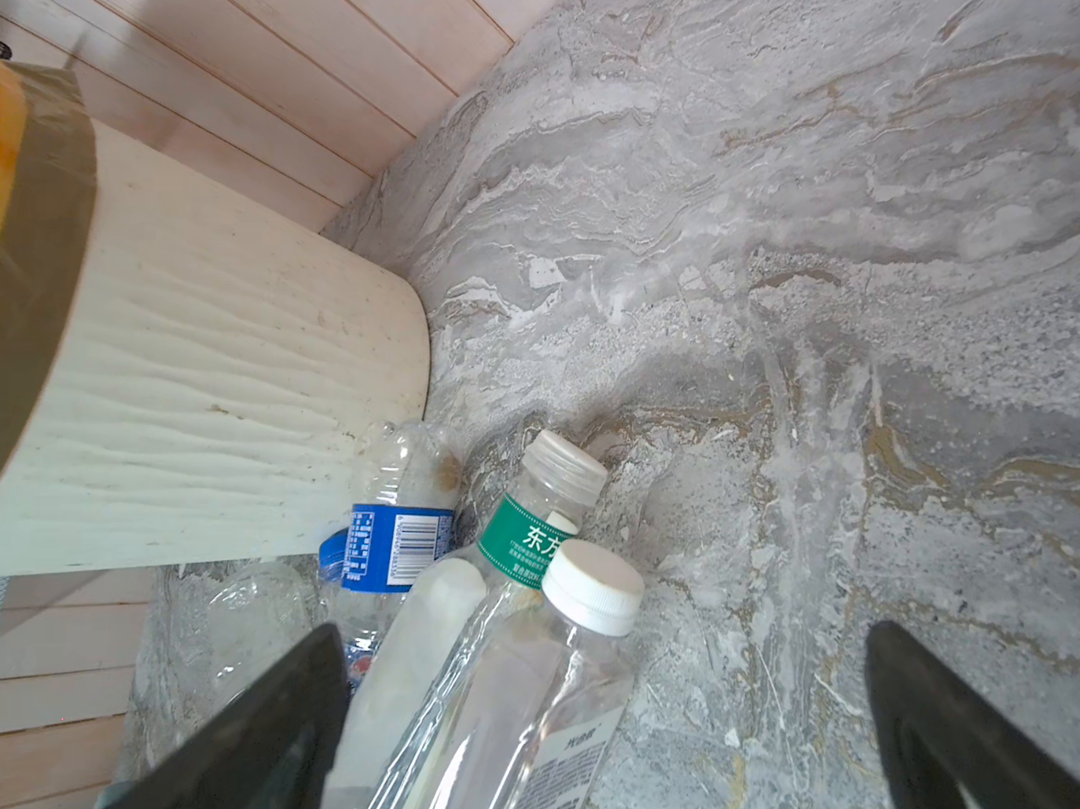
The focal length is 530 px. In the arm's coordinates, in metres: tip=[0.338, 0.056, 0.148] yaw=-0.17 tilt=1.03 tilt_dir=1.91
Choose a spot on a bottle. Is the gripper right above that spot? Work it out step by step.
Bottle: at (527, 728)
Spot straight below the gripper: (827, 611)
Gap right in the picture: about -0.092 m
Gap up in the picture: about -0.035 m
Picture right, in the arm's axes = (cos(yaw), sin(yaw)) = (cos(-0.17), sin(-0.17)) = (0.986, -0.169)
Picture up, in the arm's axes = (-sin(yaw), cos(yaw)) = (0.169, 0.986)
Move = gap right * picture right + gap up * picture up = -0.092 * (0.986, -0.169) + (-0.035) * (0.169, 0.986) = (-0.097, -0.019) m
Target = tip + move = (0.338, 0.056) + (-0.097, -0.019) = (0.241, 0.037) m
Distance to move = sqrt((-0.097)^2 + (-0.019)^2) = 0.099 m
Lined up (within 0.02 m)? 0.099 >= 0.02, so no
